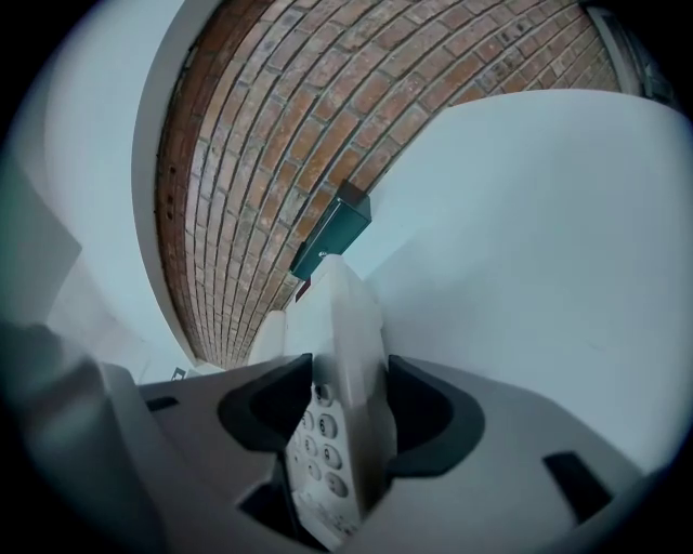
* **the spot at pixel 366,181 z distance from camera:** 0.396m
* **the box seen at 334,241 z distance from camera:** 0.335m
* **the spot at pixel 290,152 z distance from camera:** 0.347m
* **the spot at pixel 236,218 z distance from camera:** 0.464m
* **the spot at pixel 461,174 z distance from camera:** 0.146m
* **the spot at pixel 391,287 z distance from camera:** 0.177m
